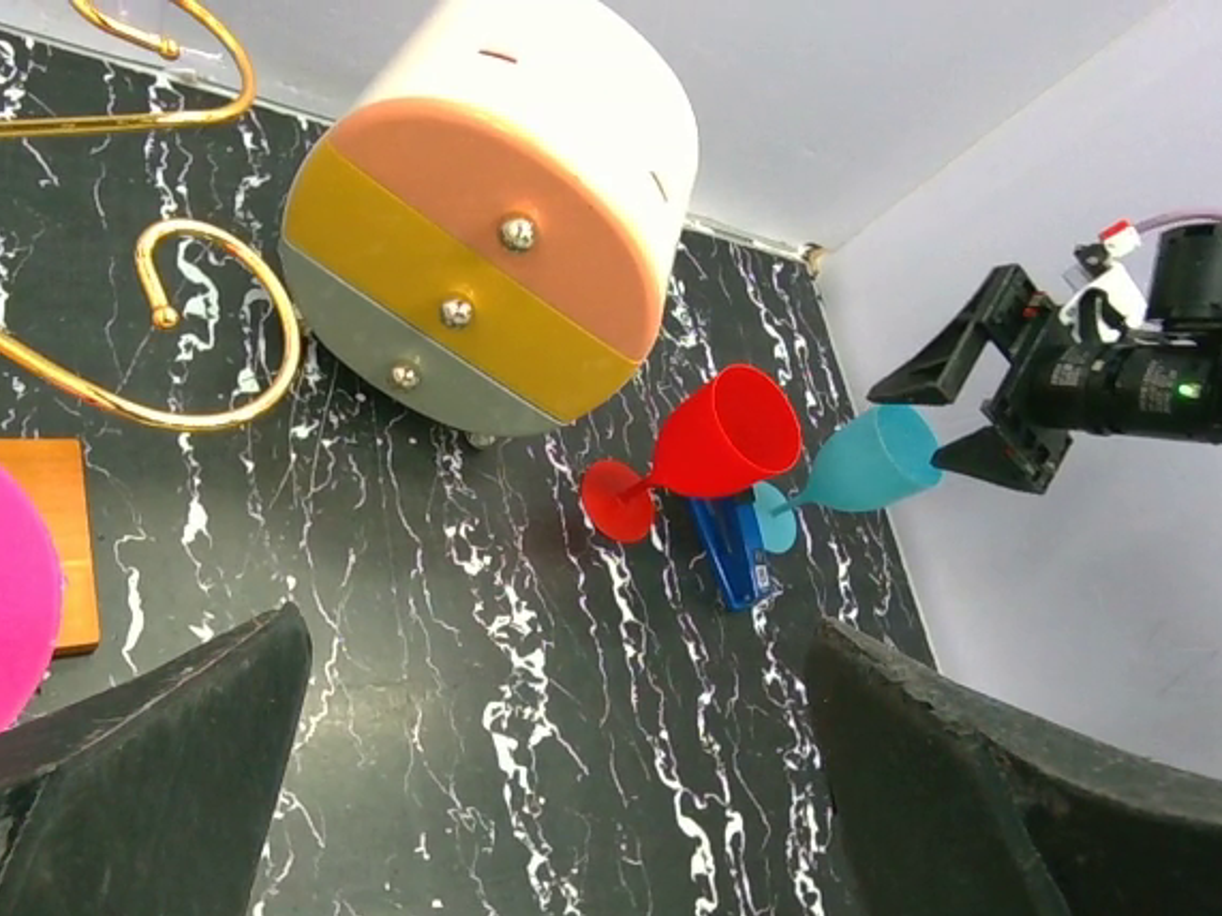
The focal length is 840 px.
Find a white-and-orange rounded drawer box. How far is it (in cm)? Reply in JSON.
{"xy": [484, 219], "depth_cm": 46.1}
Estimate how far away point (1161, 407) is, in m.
0.48
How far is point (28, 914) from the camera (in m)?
0.07
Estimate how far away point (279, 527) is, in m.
0.54
